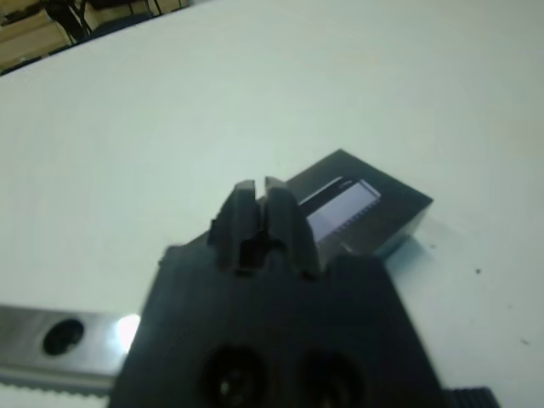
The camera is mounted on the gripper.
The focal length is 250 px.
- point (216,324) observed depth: 1.8 inches
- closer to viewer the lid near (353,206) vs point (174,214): The lid near (353,206)
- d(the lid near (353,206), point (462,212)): 2.7 inches
